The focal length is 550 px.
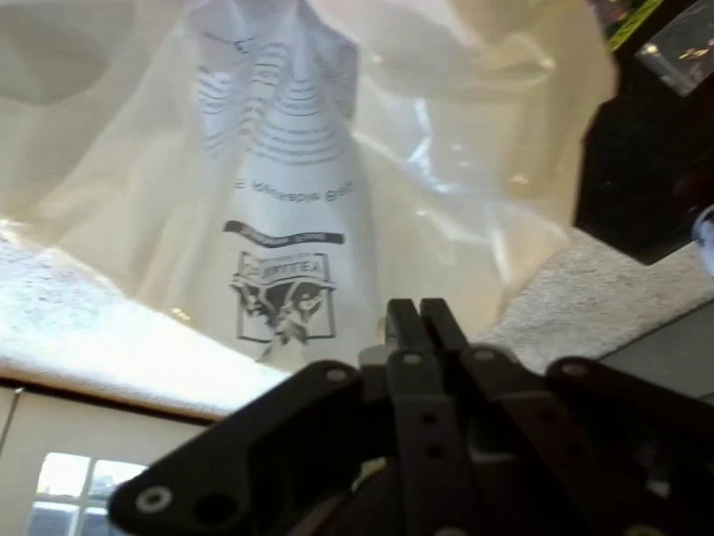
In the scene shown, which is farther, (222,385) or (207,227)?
(222,385)

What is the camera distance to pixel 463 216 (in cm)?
22.0

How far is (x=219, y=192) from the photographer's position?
0.986 ft

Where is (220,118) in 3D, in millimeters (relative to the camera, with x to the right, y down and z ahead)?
(-83, -90, 327)

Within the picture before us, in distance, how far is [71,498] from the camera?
6.268 feet

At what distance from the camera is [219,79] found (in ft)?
1.135

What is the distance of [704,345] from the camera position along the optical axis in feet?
5.485

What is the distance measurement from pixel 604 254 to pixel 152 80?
140.1cm

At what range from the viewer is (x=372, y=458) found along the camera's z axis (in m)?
0.128

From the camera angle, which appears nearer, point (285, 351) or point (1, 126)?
point (1, 126)

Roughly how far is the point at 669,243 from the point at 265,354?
657 millimetres

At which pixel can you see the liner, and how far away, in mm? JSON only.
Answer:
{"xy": [458, 185], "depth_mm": 181}

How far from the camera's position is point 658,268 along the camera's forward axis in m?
1.508

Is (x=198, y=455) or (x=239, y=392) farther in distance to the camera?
(x=239, y=392)

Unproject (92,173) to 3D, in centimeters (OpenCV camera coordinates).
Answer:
(-11.0, -3.9, 22.0)

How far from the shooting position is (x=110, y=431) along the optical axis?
81.96 inches

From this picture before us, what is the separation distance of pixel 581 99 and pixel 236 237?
0.189 meters

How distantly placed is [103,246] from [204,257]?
0.060 m
